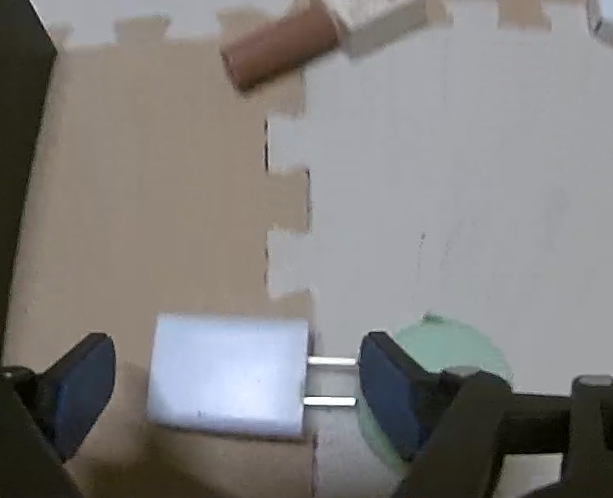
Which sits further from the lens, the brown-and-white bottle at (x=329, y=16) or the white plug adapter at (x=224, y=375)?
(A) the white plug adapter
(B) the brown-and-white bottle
B
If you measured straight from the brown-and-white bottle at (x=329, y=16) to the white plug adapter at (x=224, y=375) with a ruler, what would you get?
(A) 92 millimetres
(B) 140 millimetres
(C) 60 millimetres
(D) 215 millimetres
B
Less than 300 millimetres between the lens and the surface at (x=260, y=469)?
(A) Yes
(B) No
A
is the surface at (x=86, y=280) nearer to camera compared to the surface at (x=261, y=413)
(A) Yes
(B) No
B
